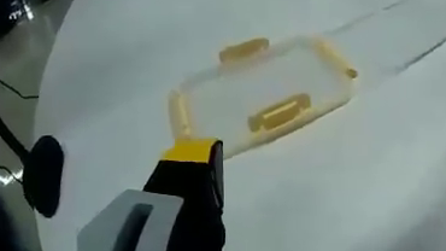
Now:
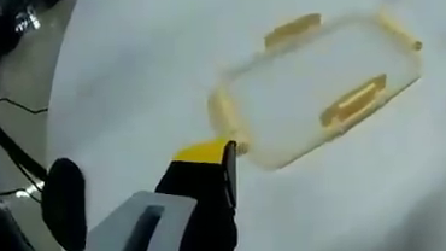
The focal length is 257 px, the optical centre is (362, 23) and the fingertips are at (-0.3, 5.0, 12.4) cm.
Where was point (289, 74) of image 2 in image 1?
[236, 86]
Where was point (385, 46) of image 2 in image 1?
[321, 72]
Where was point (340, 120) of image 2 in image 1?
[266, 128]
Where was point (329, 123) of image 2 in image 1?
[257, 130]
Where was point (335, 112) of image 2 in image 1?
[261, 122]
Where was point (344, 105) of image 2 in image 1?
[267, 116]
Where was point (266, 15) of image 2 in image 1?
[235, 31]
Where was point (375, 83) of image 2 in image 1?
[297, 101]
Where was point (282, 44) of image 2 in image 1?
[234, 61]
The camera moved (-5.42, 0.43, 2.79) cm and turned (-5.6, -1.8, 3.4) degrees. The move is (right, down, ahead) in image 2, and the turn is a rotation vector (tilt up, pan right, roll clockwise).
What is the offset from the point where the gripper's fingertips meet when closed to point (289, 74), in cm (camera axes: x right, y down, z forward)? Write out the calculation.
Match in image 1: (236, 86)
Lens distortion: too large to triangulate
Depth ≈ 22.3 cm
Right of the camera ≈ -6.6 cm
Down from the camera ≈ 4.6 cm
From the fingertips = (right, down, depth) - fingertips = (-6.6, 4.6, 22.3) - (-0.3, 5.0, 12.4) = (-6.3, -0.4, 9.9) cm
Between the fingers? no
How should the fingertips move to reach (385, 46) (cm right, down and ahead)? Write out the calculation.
Match in image 1: (321, 72)
Lens distortion: small
Without the rotation = (321, 72) rotated by (5.6, 1.8, -3.4) degrees = (332, 48)
Parallax in x = 332 - 385 = -53 px
Pixels from centre = 332 - 362 = -30 px
Depth = (focal length · move right - pixels from centre · move ahead) / parallax = (257 · (-5.42) - (-30) · 2.79) / (-53) = (-1392.94 - (-83.7)) / (-53) = -1309.24 / (-53) = 24.7 cm
Right of the camera = (x - centre x) · depth / focal length = (385 - 362) · 24.7 / 257 = 2.2 cm
Down from the camera = (y - centre y) · depth / focal length = (46 - 23) · 24.7 / 257 = 2.2 cm
From the fingertips = (right, down, depth) - fingertips = (2.2, 2.2, 24.7) - (-0.3, 5.0, 12.4) = (2.5, -2.8, 12.3) cm
Between the fingers? no
